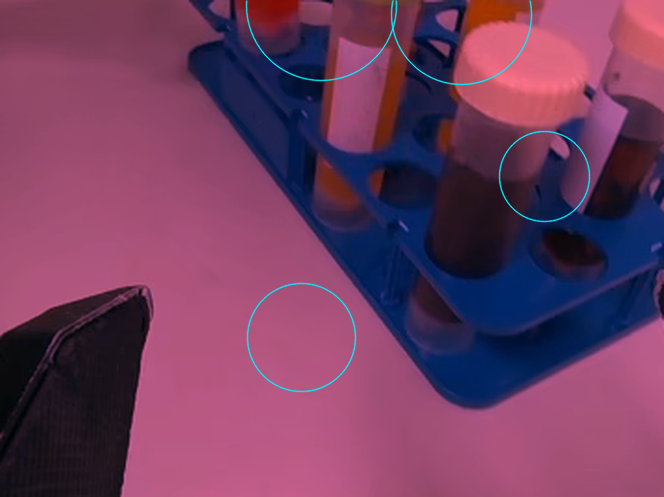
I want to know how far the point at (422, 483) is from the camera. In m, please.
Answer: 0.232 metres
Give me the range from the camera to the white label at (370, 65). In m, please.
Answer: 0.248 metres
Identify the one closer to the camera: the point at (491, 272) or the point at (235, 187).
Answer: the point at (491, 272)
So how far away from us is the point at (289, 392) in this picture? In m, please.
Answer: 0.253 metres
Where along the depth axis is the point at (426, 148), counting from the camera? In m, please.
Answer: 0.292 metres
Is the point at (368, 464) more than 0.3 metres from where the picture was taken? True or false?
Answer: false
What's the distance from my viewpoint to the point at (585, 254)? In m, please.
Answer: 0.256 metres
